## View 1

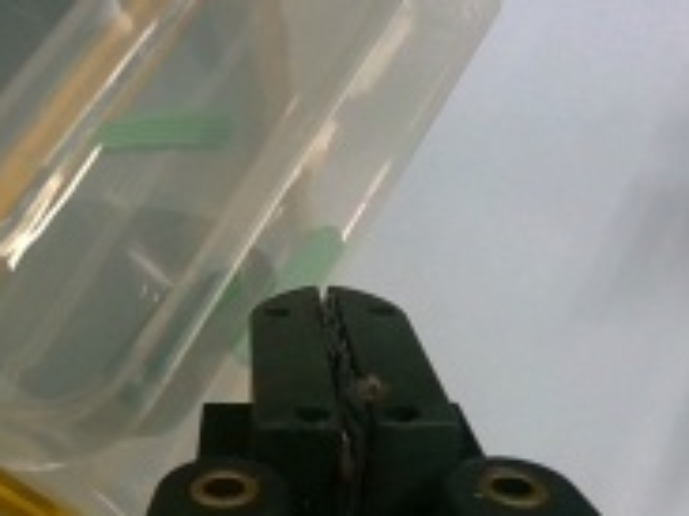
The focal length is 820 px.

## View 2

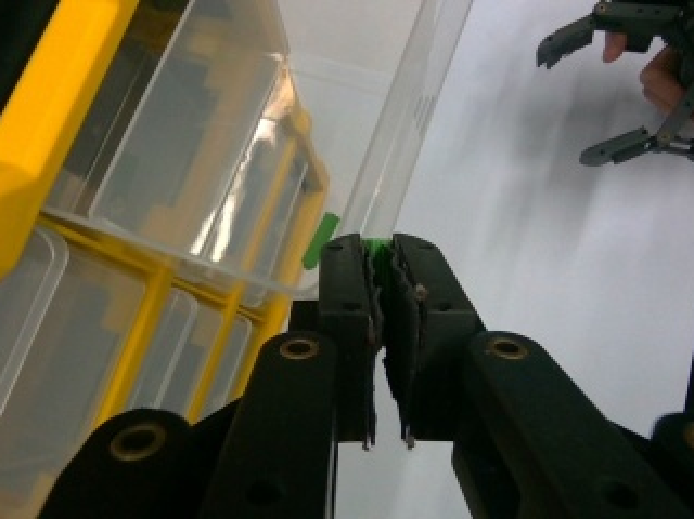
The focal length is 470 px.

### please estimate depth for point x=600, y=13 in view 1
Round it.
45 centimeters.

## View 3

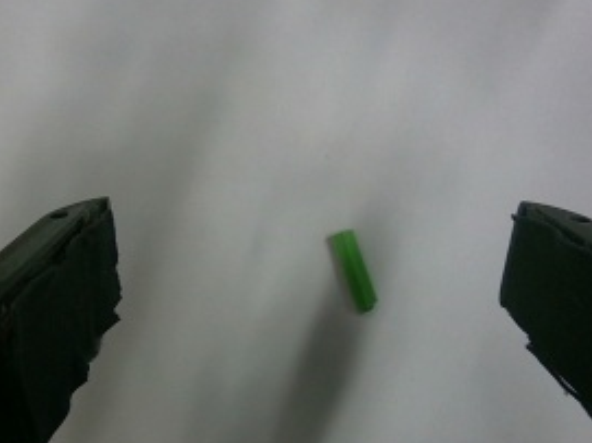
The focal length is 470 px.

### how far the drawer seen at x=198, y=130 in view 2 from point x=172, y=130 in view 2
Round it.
2 centimeters.

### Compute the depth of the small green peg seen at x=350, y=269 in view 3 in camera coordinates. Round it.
15 centimeters.

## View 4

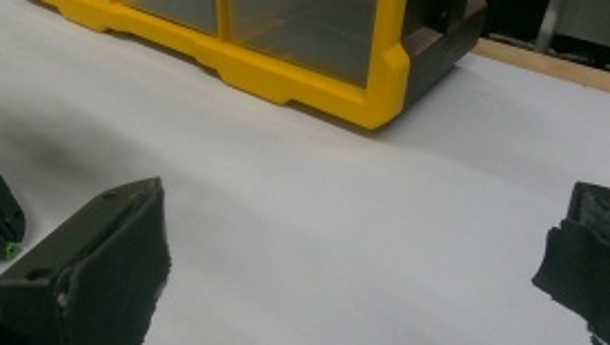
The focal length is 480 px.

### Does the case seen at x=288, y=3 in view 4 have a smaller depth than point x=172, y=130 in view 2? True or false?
False.

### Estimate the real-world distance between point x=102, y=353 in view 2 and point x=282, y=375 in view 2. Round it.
15 centimeters.

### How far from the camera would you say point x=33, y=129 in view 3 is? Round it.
15 centimeters.

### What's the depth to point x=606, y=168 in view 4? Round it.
28 centimeters.

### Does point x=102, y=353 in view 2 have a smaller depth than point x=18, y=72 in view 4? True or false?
True.

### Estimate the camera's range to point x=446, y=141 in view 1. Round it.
41 centimeters.

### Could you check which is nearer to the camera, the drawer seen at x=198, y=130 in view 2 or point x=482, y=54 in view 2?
The drawer seen at x=198, y=130 in view 2.

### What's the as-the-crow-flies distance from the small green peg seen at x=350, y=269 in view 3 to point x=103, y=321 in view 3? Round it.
8 centimeters.

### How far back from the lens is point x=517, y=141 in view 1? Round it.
41 centimeters.

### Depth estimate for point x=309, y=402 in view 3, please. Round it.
15 centimeters.

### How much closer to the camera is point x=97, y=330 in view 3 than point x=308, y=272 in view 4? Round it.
12 centimeters.

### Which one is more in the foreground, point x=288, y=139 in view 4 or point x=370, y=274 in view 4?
Point x=370, y=274 in view 4.

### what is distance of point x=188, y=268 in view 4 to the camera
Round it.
21 centimeters.

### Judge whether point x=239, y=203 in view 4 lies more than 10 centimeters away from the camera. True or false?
True.

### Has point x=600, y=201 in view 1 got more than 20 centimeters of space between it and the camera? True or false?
True.

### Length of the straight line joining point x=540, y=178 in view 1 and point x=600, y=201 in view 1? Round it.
3 centimeters.

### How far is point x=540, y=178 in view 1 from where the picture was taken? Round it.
40 centimeters.

